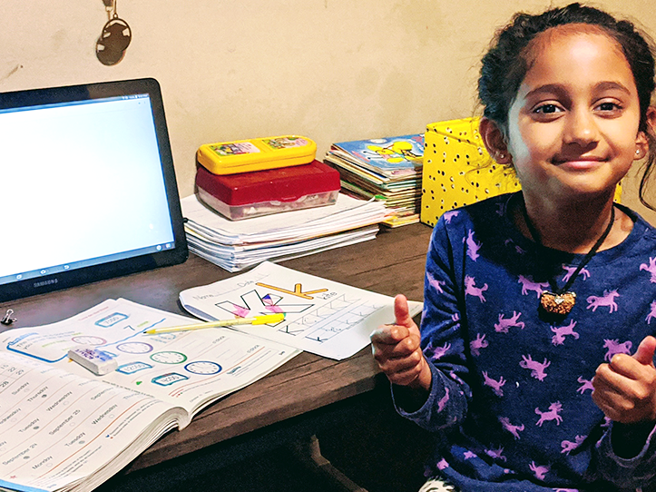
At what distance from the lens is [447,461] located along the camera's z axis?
113cm

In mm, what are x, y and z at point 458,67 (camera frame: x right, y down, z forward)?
(338, -461, 1993)

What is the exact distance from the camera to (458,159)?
1.60 meters

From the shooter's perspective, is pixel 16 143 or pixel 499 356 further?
pixel 16 143

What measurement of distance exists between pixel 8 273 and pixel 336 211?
2.10 feet

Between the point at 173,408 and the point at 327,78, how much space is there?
3.45 feet

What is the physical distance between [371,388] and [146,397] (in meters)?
0.32

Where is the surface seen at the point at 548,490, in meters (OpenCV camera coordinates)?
(0.30, 0.33, 1.04)

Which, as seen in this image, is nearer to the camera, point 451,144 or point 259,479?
point 451,144

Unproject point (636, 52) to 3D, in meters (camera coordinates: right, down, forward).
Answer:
(0.41, -0.26, 1.03)

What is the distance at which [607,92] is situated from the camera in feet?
3.23

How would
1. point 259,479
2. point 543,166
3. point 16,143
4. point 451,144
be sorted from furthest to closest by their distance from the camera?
point 259,479 > point 451,144 > point 16,143 > point 543,166

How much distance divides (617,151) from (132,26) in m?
0.95

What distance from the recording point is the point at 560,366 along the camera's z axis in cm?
104

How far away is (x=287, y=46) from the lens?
1697 mm

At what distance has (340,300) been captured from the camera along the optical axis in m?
1.31

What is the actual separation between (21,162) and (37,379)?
0.47 m

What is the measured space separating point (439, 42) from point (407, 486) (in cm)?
112

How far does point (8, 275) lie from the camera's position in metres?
1.31

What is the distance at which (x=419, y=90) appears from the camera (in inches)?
76.5

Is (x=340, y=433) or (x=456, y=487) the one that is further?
(x=340, y=433)

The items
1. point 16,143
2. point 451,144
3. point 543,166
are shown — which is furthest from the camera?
point 451,144

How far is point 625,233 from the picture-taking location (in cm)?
108
